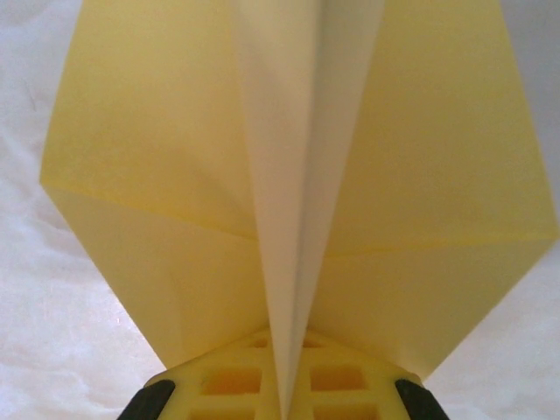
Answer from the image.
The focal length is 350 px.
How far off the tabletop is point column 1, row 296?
Approximately 0 millimeters
